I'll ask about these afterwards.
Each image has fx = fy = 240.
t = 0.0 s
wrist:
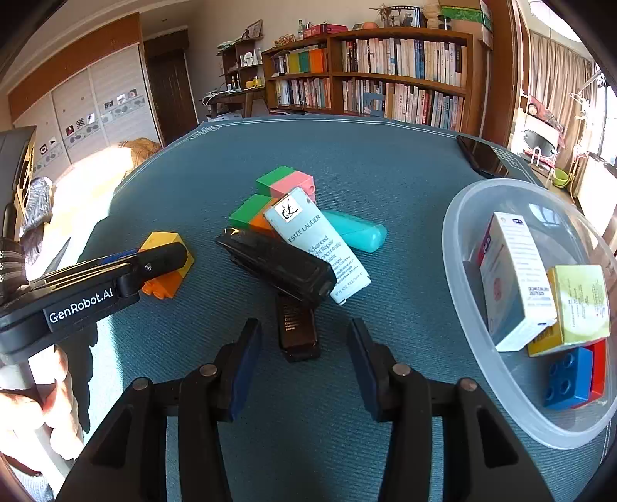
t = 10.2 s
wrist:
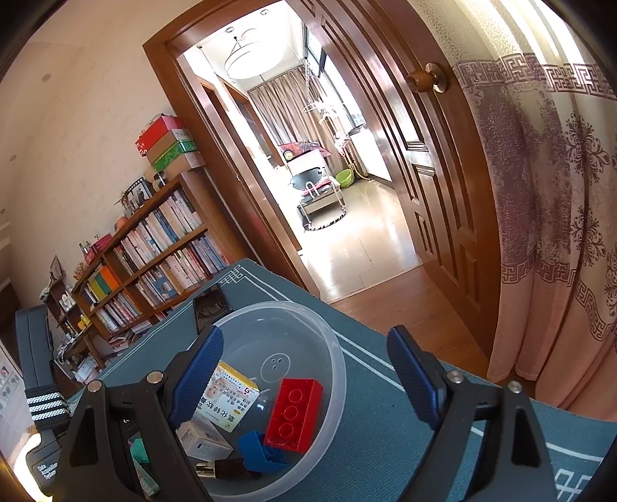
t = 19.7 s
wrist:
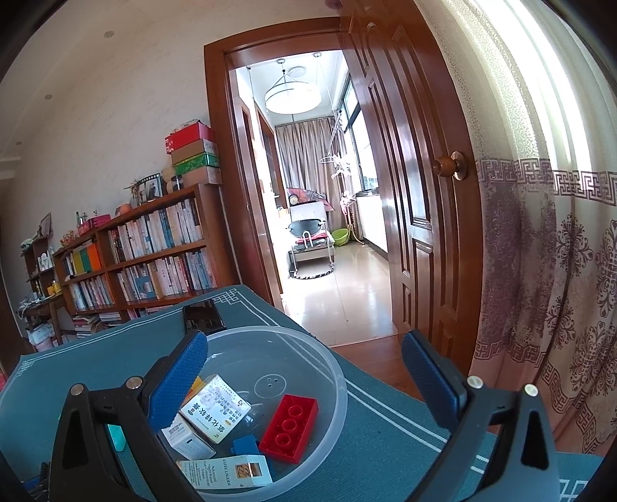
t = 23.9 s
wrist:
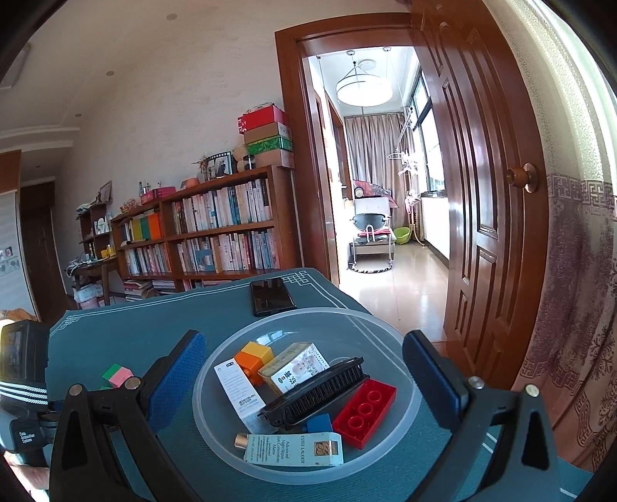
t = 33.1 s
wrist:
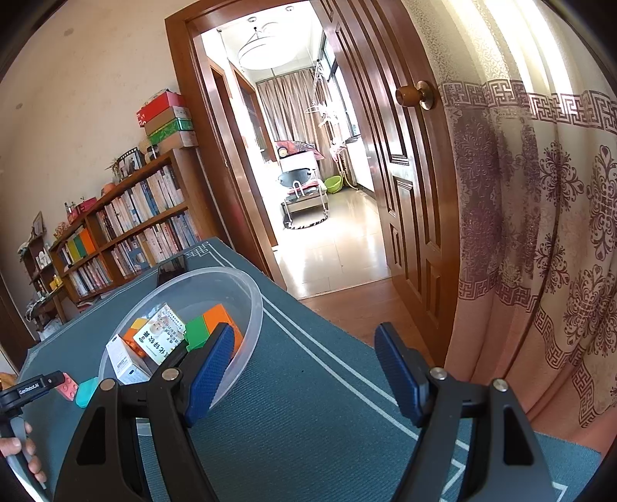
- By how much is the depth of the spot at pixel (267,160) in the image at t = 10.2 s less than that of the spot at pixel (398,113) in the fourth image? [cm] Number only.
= 126.6
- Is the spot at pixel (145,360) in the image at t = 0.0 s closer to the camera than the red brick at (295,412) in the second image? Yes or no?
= Yes
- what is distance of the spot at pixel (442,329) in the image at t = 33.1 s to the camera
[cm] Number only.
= 68.1
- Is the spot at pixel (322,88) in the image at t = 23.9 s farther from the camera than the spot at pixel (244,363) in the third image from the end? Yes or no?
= Yes
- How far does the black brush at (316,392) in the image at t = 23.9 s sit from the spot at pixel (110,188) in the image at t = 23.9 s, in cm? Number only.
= 266.1
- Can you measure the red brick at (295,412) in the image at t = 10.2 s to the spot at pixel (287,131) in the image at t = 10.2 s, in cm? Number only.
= 491.7
